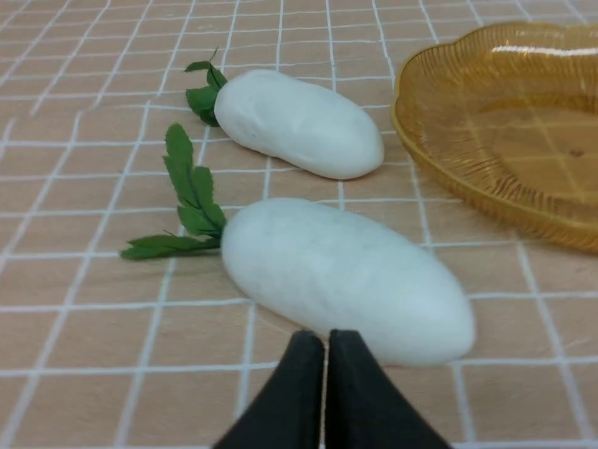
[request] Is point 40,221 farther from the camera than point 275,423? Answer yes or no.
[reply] Yes
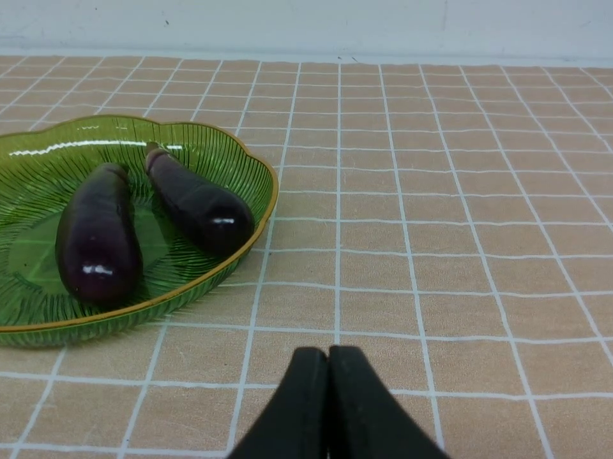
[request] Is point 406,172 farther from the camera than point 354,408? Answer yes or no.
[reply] Yes
